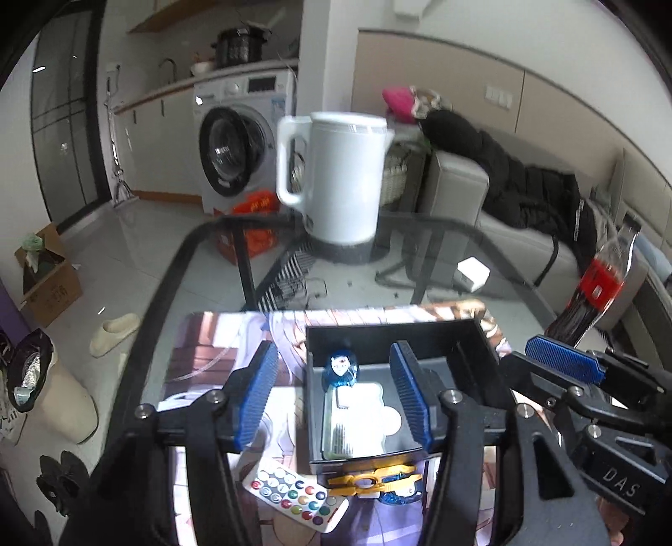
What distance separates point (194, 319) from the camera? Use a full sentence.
Point (194, 319) has a depth from the camera of 29.8 cm.
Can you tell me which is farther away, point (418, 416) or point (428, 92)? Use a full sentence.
In this photo, of point (418, 416) and point (428, 92), the more distant one is point (428, 92).
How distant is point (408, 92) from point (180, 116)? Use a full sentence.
Point (180, 116) and point (408, 92) sit about 136.2 cm from each other.
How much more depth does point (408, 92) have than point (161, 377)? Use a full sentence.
Along the optical axis, point (408, 92) is offset behind point (161, 377) by 83.3 cm.
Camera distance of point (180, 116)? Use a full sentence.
From where the picture was taken, point (180, 116) is about 116.6 cm away.
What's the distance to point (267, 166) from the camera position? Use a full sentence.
The z-distance from the camera to point (267, 166) is 114.6 cm.
